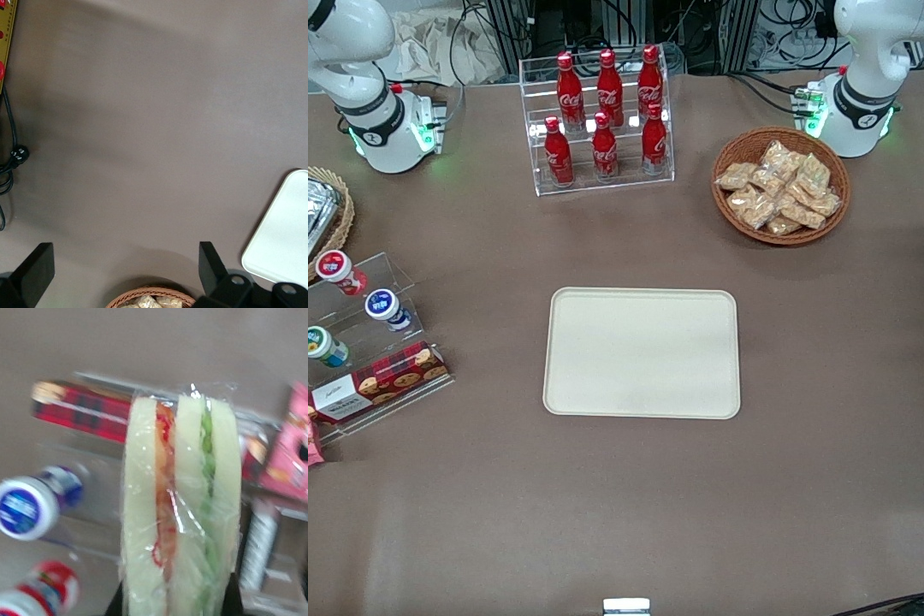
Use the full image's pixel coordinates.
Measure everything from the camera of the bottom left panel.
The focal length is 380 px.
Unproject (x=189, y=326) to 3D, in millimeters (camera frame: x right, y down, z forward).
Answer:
(44, -166, 460)

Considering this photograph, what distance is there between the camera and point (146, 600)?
4.97 inches

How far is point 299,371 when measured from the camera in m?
0.438

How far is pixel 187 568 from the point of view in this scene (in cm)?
12.9

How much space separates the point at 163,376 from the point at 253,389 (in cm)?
11.3

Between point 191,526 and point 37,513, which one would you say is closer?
point 191,526

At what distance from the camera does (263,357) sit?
445mm

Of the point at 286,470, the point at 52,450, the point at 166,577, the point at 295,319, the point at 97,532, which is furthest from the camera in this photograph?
the point at 52,450

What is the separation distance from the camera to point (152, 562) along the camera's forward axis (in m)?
0.130

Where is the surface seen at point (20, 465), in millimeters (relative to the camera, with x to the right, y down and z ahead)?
(-178, 4, 541)

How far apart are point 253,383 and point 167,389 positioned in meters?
0.107

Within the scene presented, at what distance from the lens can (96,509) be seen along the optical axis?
0.477 m

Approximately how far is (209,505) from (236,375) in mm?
352

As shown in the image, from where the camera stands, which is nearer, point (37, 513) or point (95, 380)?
point (37, 513)

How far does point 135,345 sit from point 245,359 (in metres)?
0.138

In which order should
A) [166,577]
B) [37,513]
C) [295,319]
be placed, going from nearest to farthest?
1. [166,577]
2. [37,513]
3. [295,319]

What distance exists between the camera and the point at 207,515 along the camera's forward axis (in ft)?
0.444

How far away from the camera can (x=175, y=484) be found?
137 mm

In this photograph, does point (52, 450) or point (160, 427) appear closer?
point (160, 427)

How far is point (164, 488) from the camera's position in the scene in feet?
0.449

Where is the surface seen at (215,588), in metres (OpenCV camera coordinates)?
(0.021, 0.043, 0.128)

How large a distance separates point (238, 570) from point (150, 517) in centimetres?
24.6

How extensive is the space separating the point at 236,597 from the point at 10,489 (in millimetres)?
281
